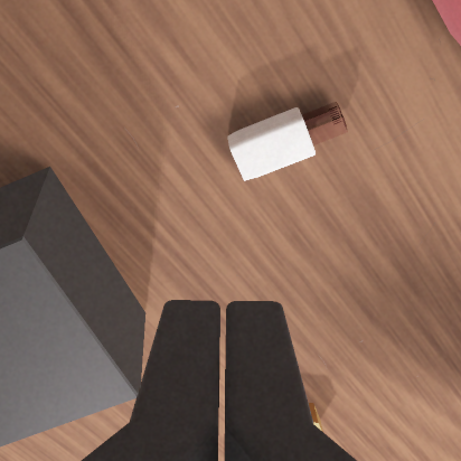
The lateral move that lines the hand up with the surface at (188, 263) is 0.7 inches left.
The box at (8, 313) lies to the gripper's left.
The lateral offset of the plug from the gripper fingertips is 0.9 inches right.
